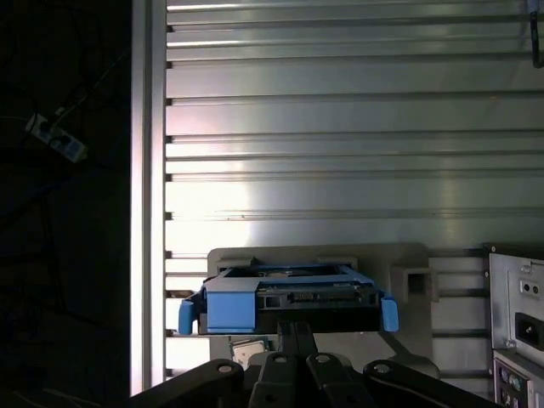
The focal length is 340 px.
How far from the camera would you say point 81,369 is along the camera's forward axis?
114.7cm

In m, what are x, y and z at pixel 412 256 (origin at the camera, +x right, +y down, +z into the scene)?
(0.138, 0.047, 0.329)

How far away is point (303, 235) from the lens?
13.34 inches

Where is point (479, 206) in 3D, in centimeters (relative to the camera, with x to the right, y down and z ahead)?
(20.8, -0.2, 33.4)

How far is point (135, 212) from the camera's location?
34.4cm

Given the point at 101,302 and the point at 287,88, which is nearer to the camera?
the point at 287,88

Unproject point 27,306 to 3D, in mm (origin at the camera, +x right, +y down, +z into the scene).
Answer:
(-842, 337, 1145)

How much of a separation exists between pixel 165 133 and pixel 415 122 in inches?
10.14

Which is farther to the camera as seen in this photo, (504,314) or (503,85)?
(503,85)

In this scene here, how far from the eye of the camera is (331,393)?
0.087 metres

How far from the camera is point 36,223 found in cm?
114.6

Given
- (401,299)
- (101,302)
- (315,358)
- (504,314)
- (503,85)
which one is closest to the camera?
(315,358)

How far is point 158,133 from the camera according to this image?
13.64 inches

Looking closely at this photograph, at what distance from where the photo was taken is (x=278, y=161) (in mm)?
343

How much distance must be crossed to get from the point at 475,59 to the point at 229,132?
0.865ft

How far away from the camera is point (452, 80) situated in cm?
34.0

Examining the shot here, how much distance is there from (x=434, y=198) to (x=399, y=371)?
0.270 metres

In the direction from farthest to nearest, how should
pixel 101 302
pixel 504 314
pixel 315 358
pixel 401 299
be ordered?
pixel 101 302 → pixel 504 314 → pixel 401 299 → pixel 315 358

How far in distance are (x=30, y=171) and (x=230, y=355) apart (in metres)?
1.183

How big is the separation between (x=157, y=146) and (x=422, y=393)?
1.053 ft

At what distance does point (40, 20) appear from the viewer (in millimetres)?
1182

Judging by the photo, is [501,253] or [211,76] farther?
[211,76]

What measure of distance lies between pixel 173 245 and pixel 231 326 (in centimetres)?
18.3
